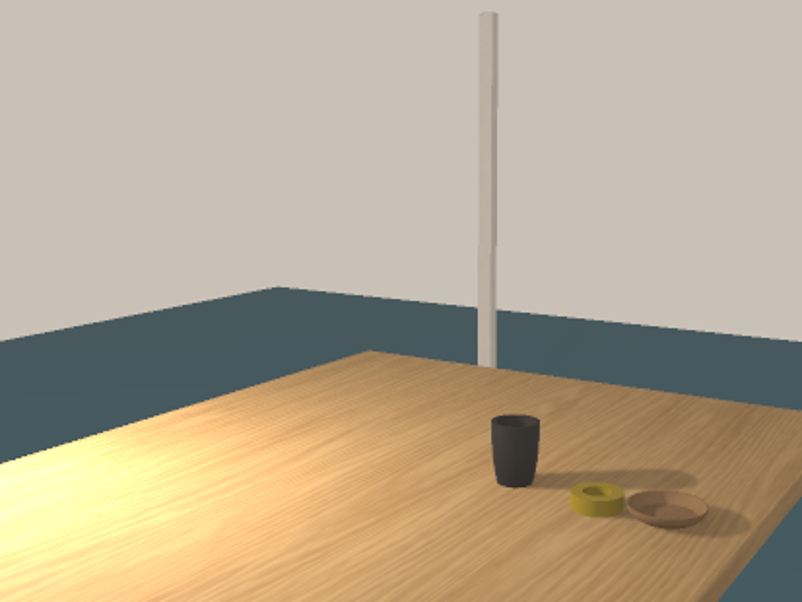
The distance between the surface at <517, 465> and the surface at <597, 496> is 99 millimetres.
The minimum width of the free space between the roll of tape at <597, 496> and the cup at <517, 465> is 64 millimetres.
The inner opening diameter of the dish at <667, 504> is 83 millimetres.
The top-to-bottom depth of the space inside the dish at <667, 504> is 13 millimetres.
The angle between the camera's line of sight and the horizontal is 10°.
